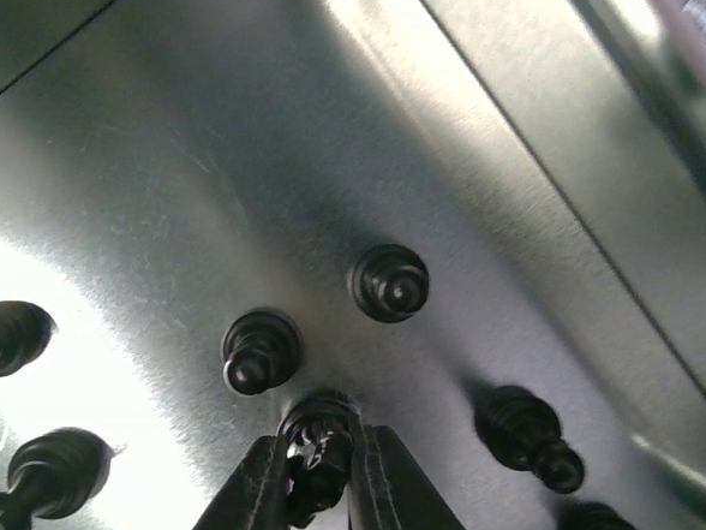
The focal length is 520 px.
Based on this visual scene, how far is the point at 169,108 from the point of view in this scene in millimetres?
104

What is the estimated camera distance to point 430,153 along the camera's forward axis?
10.9 centimetres

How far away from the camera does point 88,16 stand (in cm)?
10.3

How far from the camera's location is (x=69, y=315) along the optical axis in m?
0.105

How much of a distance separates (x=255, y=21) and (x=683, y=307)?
109mm

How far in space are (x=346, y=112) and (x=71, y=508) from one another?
98 mm

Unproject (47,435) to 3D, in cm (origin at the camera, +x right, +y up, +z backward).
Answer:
(-6.5, -3.6, -10.3)

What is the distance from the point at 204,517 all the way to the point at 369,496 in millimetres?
24

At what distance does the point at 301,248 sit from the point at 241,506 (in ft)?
0.183

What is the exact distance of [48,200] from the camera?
0.103m

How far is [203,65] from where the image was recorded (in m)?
0.104

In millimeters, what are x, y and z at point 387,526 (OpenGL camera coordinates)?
(4, -32, -63)

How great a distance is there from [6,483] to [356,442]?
0.078 meters

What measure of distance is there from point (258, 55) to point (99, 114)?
0.035 metres

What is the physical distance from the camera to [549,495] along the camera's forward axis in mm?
115

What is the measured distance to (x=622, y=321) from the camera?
0.372 ft

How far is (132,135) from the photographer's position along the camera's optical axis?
0.341ft

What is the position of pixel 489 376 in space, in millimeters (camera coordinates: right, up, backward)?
(29, -24, -112)
